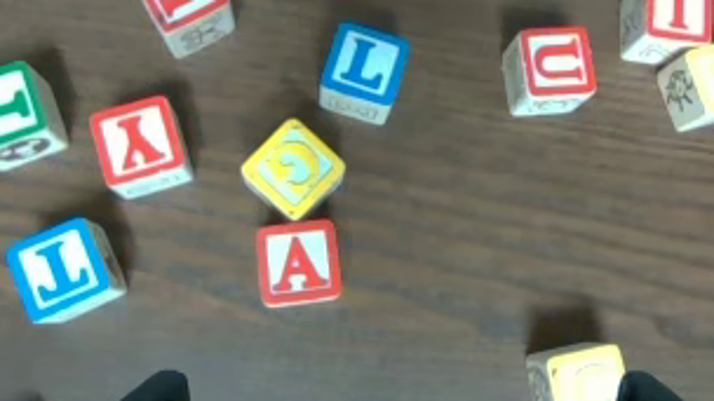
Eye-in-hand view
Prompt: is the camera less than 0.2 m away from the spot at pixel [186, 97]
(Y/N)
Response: N.

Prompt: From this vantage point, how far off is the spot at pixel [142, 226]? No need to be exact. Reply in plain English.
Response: Looking through the camera, the spot at pixel [142, 226] is about 0.32 m away.

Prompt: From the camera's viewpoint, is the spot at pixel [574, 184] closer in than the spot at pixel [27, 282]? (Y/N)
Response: N.

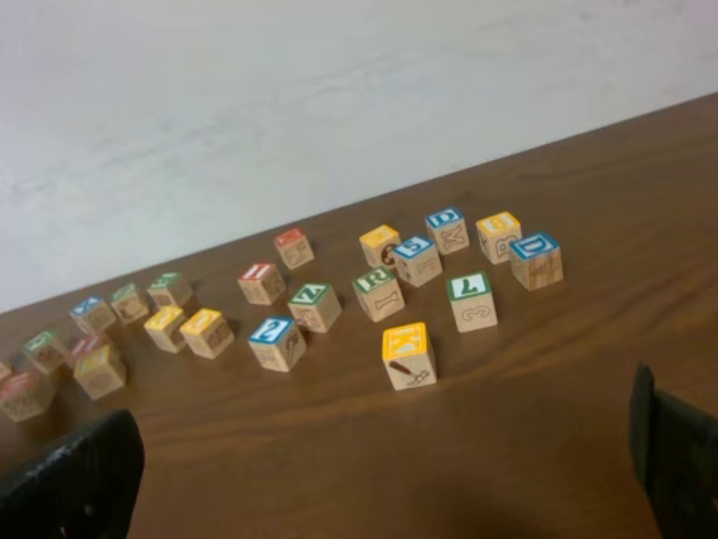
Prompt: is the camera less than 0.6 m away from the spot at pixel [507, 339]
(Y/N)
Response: Y.

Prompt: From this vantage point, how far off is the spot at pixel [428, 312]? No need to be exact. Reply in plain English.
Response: Looking through the camera, the spot at pixel [428, 312] is about 0.40 m away.

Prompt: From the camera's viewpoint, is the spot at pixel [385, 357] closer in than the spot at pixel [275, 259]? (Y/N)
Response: Y.

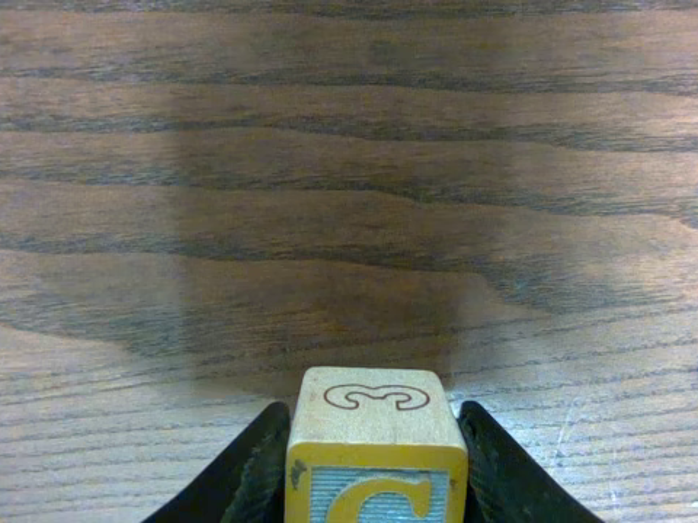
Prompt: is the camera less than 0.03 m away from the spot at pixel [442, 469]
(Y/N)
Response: N.

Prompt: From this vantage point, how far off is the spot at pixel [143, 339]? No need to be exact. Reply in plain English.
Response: Looking through the camera, the spot at pixel [143, 339] is about 0.10 m away.

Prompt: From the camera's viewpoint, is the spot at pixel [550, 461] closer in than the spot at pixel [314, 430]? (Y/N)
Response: N.

